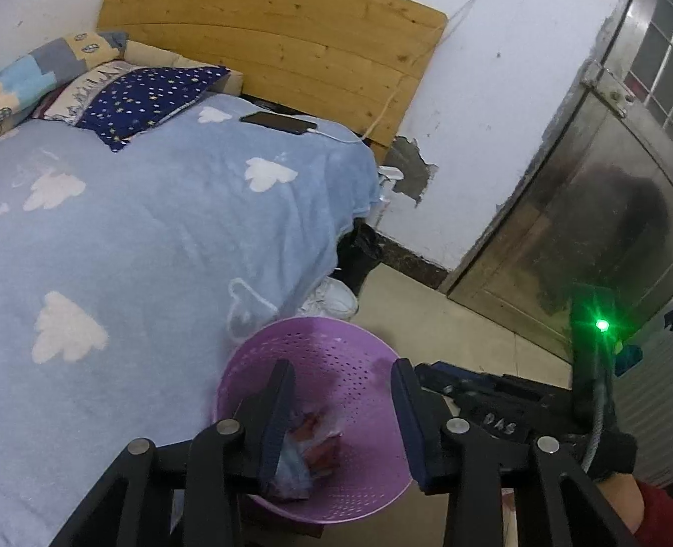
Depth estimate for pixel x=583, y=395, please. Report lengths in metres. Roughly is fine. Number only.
0.12
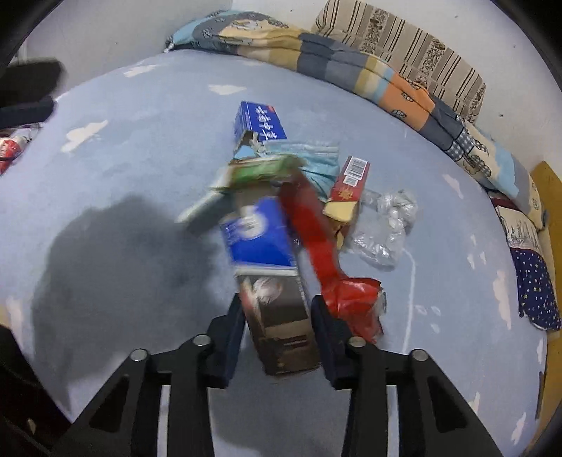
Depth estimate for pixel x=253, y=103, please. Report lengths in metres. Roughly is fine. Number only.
0.25
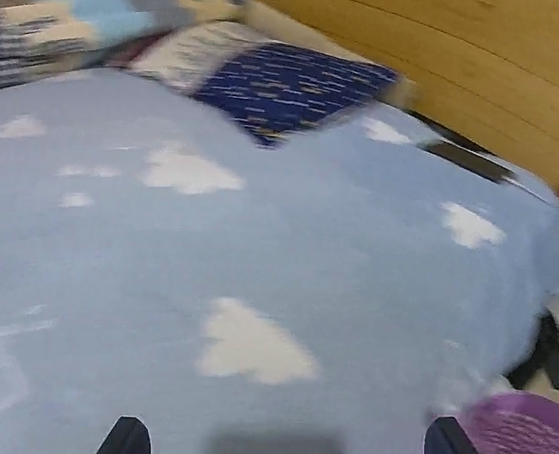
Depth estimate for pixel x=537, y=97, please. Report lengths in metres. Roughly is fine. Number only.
0.76
